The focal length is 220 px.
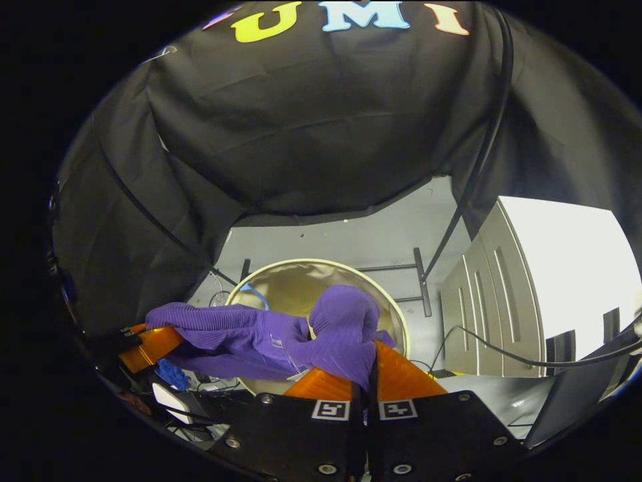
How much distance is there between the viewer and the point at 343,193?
1066mm

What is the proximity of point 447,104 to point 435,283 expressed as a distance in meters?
0.987

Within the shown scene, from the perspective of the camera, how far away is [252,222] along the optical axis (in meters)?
1.166

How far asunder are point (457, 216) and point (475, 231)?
0.580m

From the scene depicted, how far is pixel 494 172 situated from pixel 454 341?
1019mm

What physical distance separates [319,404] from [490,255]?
47.8 centimetres

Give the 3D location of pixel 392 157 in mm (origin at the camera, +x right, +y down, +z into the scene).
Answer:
(329, -466, 930)

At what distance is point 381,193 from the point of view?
107.5cm

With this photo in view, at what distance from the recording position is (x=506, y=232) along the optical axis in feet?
0.970

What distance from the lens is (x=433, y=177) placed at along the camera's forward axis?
1.190 metres

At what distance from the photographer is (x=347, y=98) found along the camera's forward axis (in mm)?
712

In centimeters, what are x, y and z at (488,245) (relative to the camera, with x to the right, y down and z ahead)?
(37.3, 0.9, 37.4)

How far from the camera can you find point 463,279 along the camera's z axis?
0.519 m

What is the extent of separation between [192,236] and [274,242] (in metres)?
0.434

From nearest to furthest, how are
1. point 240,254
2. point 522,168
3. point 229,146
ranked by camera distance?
point 522,168
point 229,146
point 240,254

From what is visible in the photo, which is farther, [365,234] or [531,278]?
[365,234]

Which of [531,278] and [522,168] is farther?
[522,168]

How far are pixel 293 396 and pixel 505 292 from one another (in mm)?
428

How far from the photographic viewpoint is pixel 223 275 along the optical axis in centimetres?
77.2

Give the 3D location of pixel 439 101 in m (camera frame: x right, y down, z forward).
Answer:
(0.500, -0.758, 0.687)

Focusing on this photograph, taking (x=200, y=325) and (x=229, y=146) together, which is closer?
(x=200, y=325)

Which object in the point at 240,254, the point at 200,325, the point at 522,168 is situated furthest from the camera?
the point at 240,254

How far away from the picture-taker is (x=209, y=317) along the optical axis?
0.199 meters
